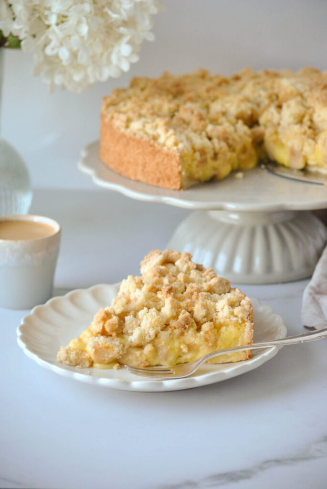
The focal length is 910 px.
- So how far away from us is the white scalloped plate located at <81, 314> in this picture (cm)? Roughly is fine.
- 68 cm.
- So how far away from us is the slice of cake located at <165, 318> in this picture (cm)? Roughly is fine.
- 61 cm.
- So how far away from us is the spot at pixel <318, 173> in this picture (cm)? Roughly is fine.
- 82 cm.
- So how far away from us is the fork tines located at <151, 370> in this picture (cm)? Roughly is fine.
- 60 cm.
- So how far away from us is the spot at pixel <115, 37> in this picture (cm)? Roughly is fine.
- 79 cm.
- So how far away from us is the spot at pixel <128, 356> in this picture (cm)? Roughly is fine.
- 61 cm.
